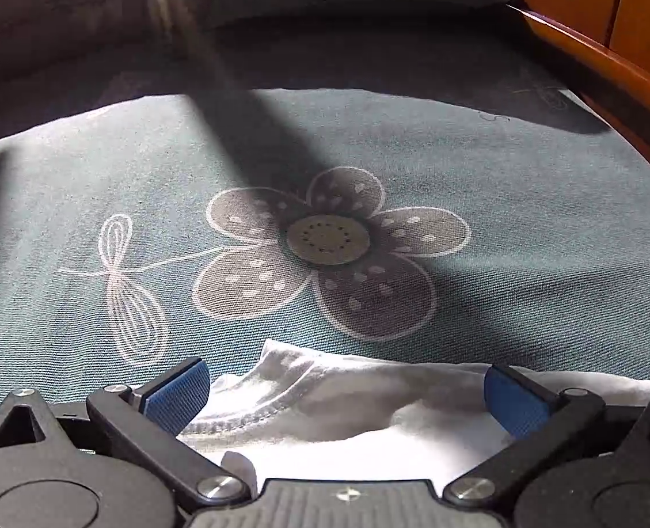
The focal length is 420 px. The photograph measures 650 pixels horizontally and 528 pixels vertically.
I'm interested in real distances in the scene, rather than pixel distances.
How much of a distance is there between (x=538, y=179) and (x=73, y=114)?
1.630 ft

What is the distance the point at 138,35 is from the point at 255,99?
0.427m

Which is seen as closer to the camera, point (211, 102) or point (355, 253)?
point (355, 253)

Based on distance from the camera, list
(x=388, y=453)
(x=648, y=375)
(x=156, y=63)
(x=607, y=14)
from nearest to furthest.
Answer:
1. (x=388, y=453)
2. (x=648, y=375)
3. (x=607, y=14)
4. (x=156, y=63)

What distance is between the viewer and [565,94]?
0.420 m

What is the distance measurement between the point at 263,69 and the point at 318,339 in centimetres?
37.5

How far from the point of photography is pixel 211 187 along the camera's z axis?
0.295 meters

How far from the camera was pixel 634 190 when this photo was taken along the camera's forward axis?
28.3 centimetres

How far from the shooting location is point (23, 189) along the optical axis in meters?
0.317

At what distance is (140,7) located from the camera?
23.75 inches

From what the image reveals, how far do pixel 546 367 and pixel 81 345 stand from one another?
0.243 meters

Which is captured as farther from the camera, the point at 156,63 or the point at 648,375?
the point at 156,63

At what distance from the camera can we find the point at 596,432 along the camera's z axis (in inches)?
2.77

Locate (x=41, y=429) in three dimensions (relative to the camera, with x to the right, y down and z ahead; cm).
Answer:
(-5.8, 3.4, 6.7)

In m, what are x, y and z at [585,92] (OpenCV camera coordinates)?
(0.304, -0.201, 0.400)

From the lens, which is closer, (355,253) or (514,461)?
(514,461)

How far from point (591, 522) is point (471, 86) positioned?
17.99 inches

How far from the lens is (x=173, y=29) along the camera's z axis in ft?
2.065

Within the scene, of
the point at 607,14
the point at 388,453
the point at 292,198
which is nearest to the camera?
the point at 388,453

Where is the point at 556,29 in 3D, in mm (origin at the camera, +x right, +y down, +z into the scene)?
(290, -297, 418)

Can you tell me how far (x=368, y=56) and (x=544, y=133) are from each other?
0.809 ft

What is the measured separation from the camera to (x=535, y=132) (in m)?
0.348

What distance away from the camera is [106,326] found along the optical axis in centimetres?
21.2
